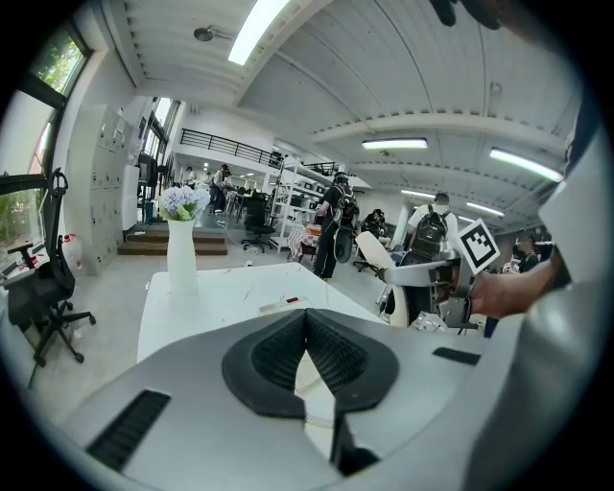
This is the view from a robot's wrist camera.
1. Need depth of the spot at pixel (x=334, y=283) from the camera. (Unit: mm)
around 2338 mm
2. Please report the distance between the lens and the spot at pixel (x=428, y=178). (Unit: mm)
around 3432 mm
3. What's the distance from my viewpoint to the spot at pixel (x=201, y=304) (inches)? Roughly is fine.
around 14 in
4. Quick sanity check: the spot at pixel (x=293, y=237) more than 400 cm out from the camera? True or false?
false
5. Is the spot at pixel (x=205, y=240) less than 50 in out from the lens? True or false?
false
